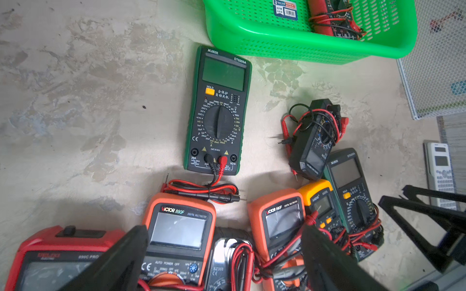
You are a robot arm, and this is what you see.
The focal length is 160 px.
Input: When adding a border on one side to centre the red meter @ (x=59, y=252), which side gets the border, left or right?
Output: left
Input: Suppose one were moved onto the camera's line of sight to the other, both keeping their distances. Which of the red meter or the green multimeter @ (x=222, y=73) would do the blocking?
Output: the red meter
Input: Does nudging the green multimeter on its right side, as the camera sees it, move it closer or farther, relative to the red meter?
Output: closer
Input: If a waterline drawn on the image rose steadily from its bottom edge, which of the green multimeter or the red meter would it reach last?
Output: the green multimeter
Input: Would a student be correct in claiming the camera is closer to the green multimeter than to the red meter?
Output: no
